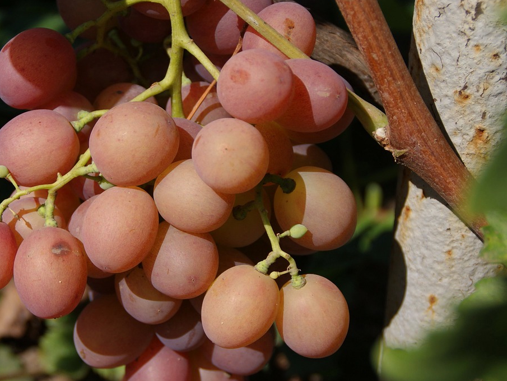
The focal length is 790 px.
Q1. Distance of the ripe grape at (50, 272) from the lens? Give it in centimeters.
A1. 20.3 cm.

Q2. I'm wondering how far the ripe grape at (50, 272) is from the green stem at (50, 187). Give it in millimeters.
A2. Best guess: 25 mm.

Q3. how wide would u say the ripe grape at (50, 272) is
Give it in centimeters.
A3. I'd put it at 1.9 cm.

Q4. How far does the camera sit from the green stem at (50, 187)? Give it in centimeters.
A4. I'd say 21.4 cm.

